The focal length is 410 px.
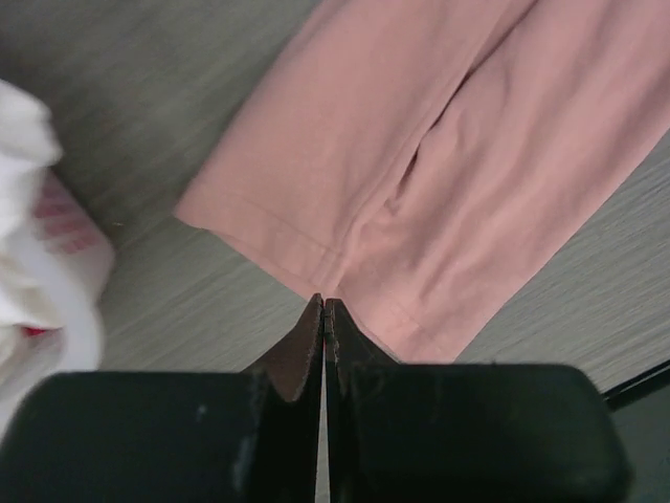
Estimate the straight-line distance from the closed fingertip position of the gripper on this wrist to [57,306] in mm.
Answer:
107

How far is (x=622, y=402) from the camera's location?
0.305 m

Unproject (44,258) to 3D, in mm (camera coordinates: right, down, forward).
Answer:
(-110, 2, 154)

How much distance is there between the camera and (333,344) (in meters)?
0.099

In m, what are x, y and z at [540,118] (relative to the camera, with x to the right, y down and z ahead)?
(0.122, -0.080, 0.244)

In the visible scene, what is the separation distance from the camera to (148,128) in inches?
9.52

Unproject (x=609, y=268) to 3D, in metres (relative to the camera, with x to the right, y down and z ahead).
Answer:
(0.184, 0.010, 0.273)

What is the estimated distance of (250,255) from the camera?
0.873 feet

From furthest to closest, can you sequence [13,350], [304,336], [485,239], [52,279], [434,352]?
[434,352]
[485,239]
[13,350]
[52,279]
[304,336]

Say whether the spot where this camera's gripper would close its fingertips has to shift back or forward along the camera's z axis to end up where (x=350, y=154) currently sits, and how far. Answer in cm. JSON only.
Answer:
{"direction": "forward", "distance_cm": 9.9}

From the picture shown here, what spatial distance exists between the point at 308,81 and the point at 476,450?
0.236m

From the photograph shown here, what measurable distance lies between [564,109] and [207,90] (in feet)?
0.685

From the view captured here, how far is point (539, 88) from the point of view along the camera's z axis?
0.237 m

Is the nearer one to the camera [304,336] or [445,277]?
[304,336]

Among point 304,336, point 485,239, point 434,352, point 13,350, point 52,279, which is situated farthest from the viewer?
point 434,352

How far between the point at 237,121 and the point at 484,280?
0.185m

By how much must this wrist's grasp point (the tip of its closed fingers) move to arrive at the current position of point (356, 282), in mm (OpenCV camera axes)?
(17, 1, 123)

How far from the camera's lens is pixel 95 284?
215 millimetres

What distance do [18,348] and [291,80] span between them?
205mm

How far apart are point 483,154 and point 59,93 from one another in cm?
25.2

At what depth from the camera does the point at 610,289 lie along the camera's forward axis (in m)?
0.277

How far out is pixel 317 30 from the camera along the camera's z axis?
0.749 ft

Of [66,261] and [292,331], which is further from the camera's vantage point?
[66,261]

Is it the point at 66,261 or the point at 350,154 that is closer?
the point at 66,261

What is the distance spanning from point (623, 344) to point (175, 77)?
34.5cm

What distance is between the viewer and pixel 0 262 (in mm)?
148

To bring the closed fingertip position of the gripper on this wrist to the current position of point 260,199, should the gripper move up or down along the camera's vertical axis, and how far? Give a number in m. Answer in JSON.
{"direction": "up", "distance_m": 0.052}
